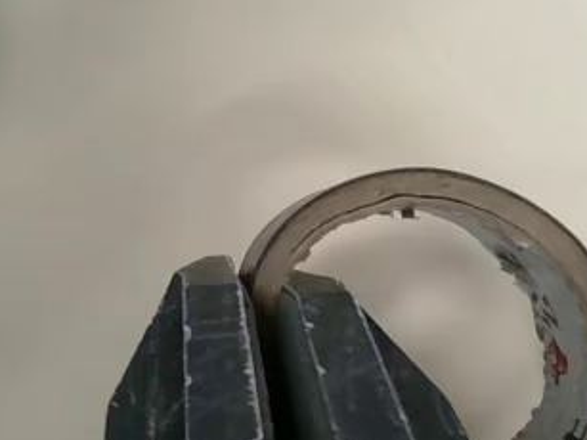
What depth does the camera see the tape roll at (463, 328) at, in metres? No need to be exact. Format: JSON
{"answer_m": 0.11}
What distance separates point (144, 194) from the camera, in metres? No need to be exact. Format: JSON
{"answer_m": 0.12}
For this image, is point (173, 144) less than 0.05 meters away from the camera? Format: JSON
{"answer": false}
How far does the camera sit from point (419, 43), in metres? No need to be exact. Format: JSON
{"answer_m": 0.14}
